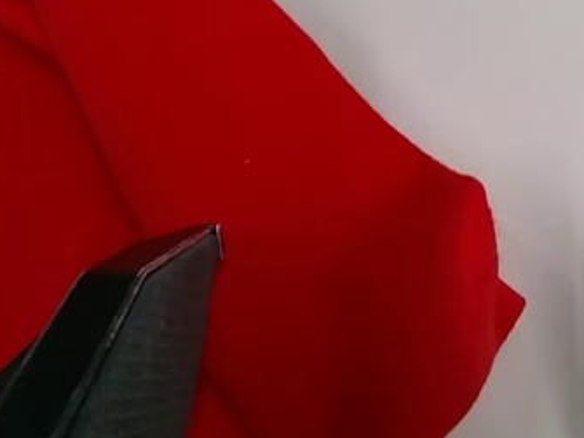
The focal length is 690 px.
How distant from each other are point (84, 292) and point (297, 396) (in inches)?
1.51

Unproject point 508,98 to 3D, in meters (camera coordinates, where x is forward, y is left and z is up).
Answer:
(0.127, -0.042, 0.023)

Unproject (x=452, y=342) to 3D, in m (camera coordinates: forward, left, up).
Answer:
(0.099, -0.023, -0.018)

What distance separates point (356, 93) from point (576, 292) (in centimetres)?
5.4

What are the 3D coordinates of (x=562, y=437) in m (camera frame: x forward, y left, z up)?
(0.099, -0.040, -0.033)

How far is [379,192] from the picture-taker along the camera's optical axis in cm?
11.2

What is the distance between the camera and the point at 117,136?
0.126 meters

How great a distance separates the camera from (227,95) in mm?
126

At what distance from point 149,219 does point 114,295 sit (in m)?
0.044

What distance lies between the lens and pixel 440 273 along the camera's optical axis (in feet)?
0.331

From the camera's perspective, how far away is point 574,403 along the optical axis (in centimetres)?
10.1

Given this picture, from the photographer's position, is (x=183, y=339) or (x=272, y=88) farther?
(x=272, y=88)

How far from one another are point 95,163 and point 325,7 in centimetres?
5.7

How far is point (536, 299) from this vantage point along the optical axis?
108 mm

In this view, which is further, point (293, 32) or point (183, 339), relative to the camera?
point (293, 32)

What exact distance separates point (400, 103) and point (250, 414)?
0.063 meters

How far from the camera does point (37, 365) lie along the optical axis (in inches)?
2.65

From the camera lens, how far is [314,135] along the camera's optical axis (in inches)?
4.66

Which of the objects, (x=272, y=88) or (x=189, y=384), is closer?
(x=189, y=384)

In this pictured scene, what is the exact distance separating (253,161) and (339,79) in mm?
27

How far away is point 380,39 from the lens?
0.452 ft
